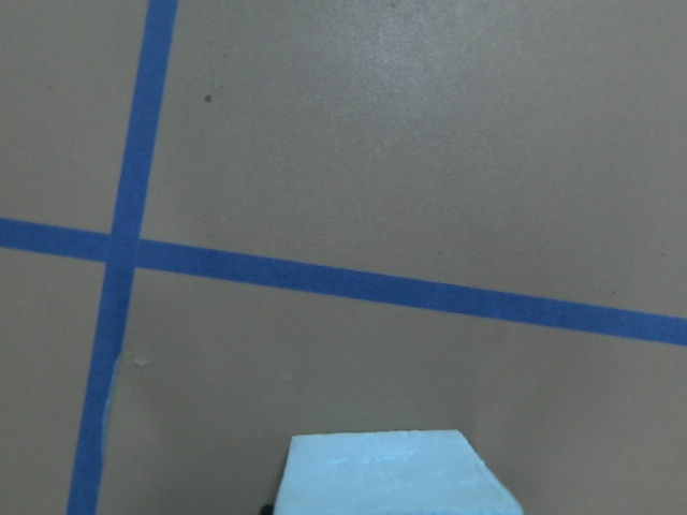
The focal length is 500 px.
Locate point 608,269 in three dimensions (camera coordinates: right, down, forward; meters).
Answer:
(0.097, 0.005, 0.182)

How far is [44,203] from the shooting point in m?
0.173

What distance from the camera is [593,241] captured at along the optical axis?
0.182 meters

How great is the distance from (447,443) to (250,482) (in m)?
0.070

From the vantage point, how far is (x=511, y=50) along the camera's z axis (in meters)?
0.180

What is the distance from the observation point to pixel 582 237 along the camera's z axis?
0.181 m

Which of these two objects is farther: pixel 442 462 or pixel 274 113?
pixel 274 113

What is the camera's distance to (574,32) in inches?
7.14

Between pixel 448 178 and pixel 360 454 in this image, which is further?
pixel 448 178

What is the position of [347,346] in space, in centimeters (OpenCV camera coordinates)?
(0.1, 3.2, 17.7)

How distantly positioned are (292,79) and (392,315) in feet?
0.301

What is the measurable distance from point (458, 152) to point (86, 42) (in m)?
0.138

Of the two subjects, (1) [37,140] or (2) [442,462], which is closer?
(2) [442,462]

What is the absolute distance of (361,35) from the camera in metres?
0.178

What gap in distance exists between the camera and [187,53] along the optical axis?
175 millimetres

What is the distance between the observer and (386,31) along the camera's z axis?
17.8 cm

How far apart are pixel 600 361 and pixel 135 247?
17.3 cm

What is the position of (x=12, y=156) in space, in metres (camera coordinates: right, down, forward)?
(-0.116, -0.035, 0.172)

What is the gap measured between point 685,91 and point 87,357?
0.237 meters

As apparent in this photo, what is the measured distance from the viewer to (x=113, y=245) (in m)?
0.174

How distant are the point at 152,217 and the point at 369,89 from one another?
8.9 cm
